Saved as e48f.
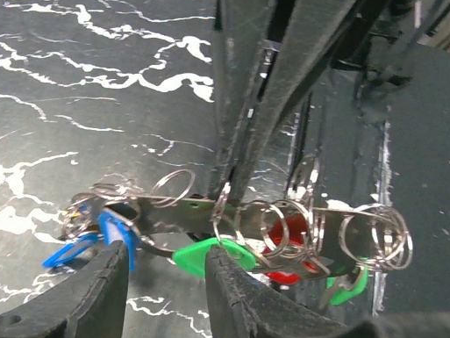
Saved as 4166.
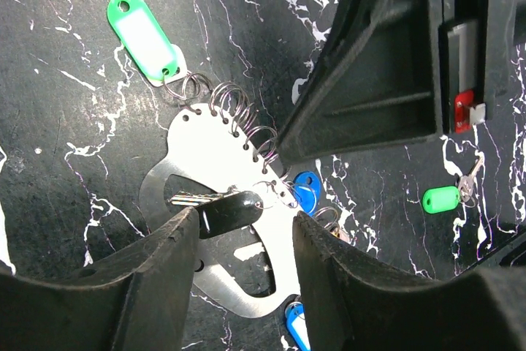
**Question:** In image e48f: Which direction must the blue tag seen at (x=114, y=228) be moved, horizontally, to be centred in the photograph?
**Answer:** right

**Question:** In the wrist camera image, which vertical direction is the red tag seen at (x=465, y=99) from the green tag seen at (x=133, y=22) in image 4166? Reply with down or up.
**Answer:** down

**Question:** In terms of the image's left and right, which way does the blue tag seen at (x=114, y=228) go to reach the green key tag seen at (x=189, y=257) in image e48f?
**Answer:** right

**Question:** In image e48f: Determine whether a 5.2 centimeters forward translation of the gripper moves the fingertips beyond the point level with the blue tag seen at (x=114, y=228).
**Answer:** yes

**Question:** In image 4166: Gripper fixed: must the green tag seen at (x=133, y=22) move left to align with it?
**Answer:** no

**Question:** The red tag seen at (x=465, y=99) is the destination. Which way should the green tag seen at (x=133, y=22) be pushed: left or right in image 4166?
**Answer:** right

